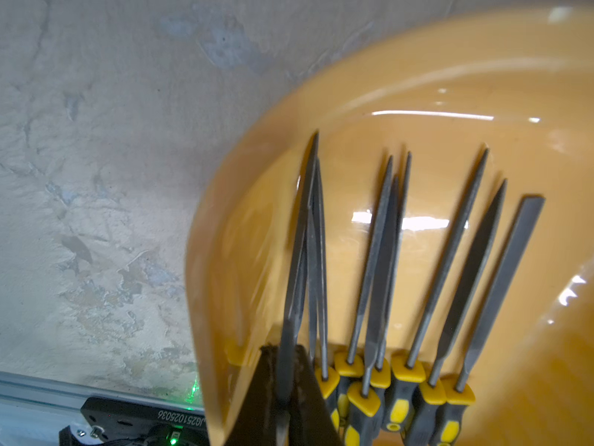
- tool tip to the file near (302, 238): 4.5 cm
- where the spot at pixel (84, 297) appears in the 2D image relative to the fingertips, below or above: above
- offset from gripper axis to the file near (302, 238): right: 0.6 cm / up: 3.1 cm
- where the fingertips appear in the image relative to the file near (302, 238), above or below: below
